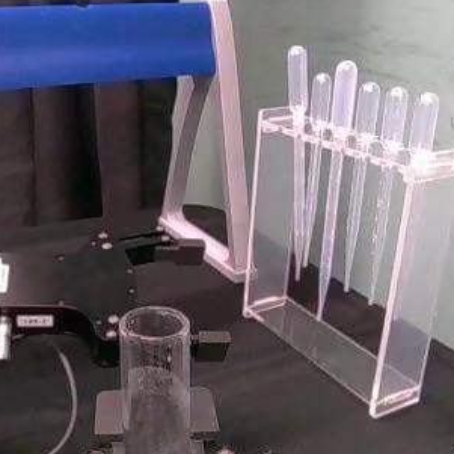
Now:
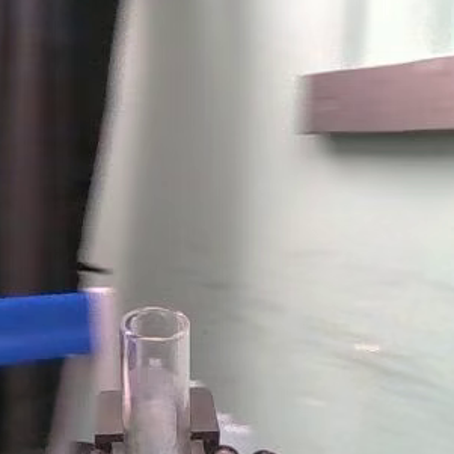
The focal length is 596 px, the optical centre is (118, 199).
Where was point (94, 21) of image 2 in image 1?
out of view
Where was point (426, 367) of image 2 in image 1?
out of view
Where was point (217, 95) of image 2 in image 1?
out of view
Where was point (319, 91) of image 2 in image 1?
out of view
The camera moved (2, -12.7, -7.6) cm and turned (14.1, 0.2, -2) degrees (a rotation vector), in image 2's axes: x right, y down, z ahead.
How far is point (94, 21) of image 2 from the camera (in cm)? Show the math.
Same point in image 1: out of view, so can't triangulate
Depth by eye ≈ 121.0 cm
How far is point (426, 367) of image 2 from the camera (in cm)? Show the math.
Same point in image 1: out of view, so can't triangulate
Depth by eye ≈ 82.4 cm
